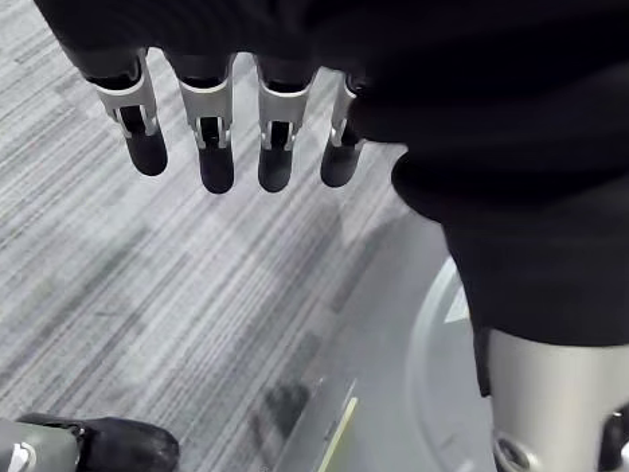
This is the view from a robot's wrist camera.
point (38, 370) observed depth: 45.4 cm
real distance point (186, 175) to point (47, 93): 22.9 cm
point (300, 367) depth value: 54.4 cm
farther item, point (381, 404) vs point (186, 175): Point (186, 175)
